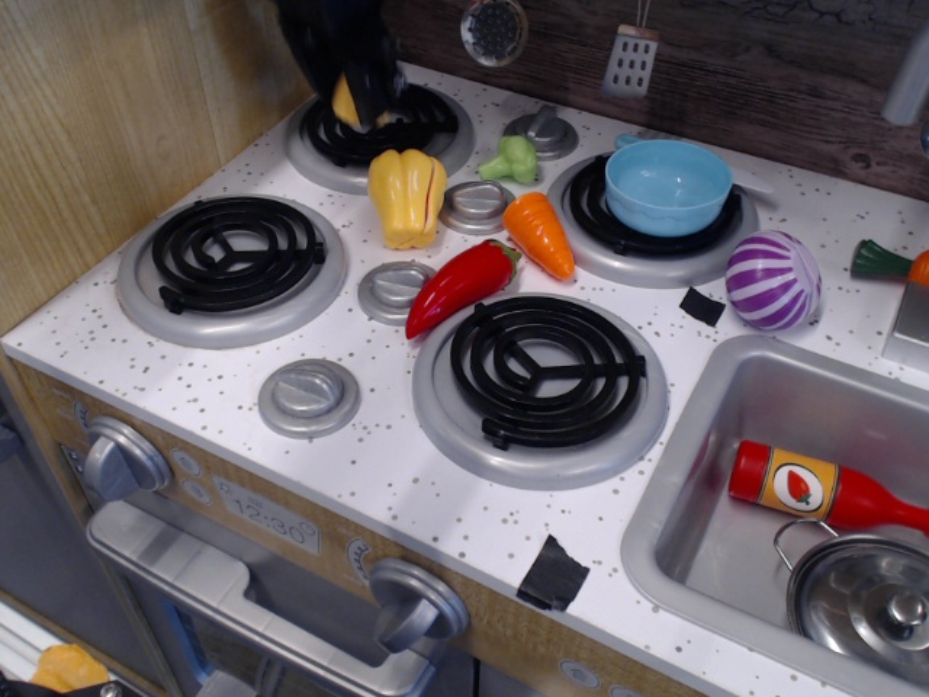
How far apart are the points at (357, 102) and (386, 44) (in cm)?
4.7
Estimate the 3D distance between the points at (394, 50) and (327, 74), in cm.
8.8
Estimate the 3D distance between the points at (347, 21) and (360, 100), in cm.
4.5
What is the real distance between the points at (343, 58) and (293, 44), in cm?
3.4
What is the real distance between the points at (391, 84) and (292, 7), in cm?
7.4
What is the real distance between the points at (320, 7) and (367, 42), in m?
0.030
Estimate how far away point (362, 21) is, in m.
0.488
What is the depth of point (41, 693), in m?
0.254
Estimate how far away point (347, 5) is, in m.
0.479
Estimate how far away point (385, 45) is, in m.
0.476
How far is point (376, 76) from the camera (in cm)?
49.5
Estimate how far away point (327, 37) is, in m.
0.488
